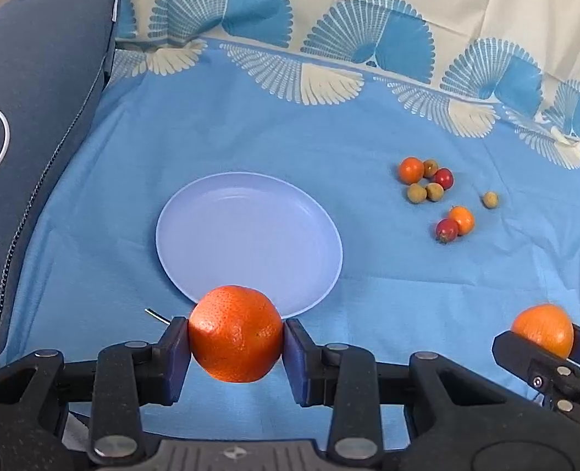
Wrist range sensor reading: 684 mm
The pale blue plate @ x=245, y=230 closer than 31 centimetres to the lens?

no

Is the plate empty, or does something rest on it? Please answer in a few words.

It is empty.

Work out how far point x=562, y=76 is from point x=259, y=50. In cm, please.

about 68 centimetres

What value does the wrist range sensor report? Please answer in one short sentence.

The wrist range sensor reports 684 mm.

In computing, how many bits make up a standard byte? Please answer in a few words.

Eight bits.

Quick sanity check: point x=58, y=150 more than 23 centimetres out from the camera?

yes

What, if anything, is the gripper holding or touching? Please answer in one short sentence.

The gripper is holding a round orange object that resembles a fruit.

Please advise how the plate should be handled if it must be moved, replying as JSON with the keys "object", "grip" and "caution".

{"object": "plate", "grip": "Grasp it gently by the rim and keep it level.", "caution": "Avoid knocking or dropping it."}

